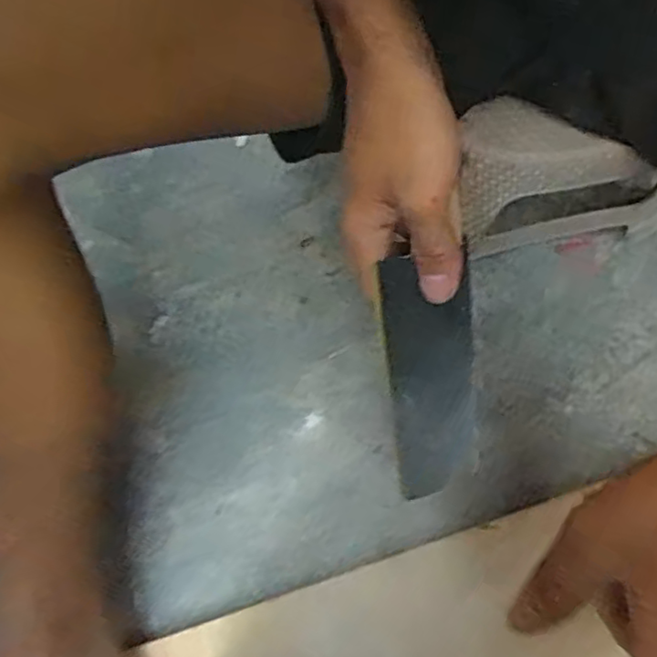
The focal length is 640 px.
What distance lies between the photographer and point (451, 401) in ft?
1.23

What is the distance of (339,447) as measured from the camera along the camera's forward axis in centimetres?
56.8

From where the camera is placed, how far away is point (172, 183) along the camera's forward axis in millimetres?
648

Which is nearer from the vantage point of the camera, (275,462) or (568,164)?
(568,164)

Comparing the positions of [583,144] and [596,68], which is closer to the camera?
[596,68]

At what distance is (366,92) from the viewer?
313mm

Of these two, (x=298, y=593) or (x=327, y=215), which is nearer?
(x=298, y=593)

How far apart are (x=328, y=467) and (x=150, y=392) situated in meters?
0.18

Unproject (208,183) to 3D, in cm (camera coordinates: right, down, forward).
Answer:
(-12.3, -14.8, 65.6)

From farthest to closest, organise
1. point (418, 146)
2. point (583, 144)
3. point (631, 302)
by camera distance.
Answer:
1. point (631, 302)
2. point (583, 144)
3. point (418, 146)

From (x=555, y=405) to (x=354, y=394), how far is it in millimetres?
183

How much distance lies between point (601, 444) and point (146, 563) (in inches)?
16.05

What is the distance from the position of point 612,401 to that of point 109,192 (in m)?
0.51

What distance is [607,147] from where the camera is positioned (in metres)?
0.47

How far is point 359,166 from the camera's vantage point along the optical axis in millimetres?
324

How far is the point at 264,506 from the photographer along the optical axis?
55.2 centimetres

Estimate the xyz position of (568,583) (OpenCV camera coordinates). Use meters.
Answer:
(0.100, 0.106, 0.265)

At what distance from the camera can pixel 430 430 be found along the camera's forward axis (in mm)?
370

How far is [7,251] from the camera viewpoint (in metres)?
0.43

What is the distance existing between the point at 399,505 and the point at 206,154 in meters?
0.39

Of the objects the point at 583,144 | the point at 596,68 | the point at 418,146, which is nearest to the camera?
the point at 418,146

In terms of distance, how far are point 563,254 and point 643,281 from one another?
7.9 centimetres

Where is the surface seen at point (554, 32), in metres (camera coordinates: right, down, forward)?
(0.139, -0.182, 0.398)
